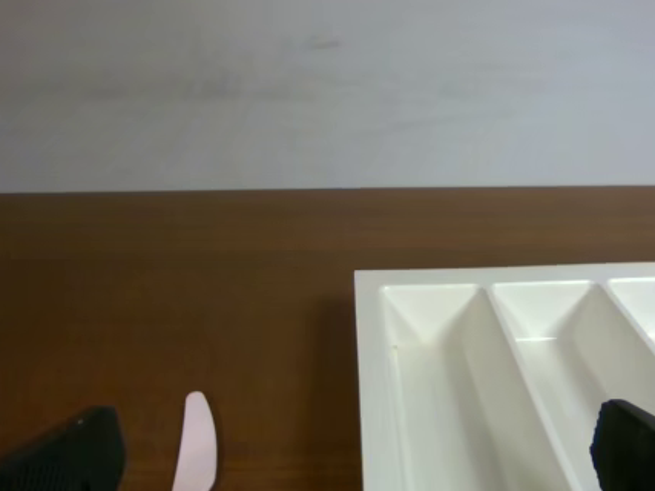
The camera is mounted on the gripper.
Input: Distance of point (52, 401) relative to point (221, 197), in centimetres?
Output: It's about 32.6 centimetres.
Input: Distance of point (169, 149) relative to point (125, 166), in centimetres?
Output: It's about 6.3 centimetres.
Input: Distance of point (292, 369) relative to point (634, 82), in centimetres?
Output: It's about 49.7 centimetres.
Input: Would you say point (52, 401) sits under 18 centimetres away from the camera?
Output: No
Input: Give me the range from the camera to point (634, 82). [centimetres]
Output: 53.9 centimetres, roughly.
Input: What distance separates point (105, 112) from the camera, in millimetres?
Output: 595 millimetres, roughly.
